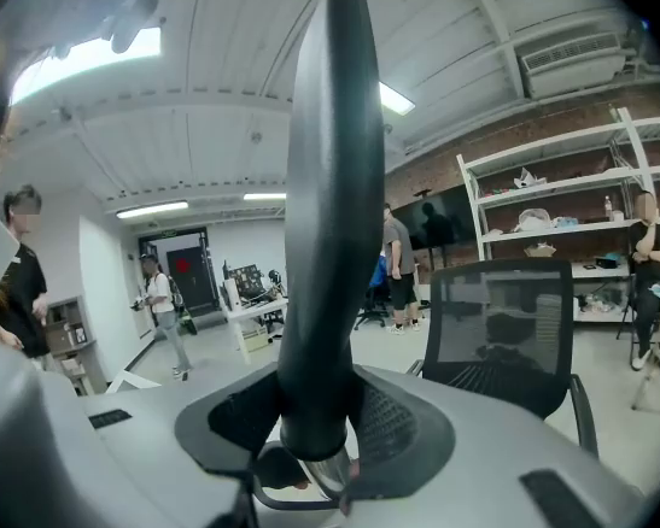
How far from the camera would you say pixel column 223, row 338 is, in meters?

about 3.070 meters

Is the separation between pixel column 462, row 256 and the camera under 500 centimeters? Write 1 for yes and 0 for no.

1

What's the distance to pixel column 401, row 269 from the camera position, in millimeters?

about 2210 millimeters

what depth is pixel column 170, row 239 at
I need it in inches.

about 168.4 inches

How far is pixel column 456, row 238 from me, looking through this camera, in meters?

about 2.279 meters

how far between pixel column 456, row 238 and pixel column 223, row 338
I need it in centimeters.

about 432.9 centimeters

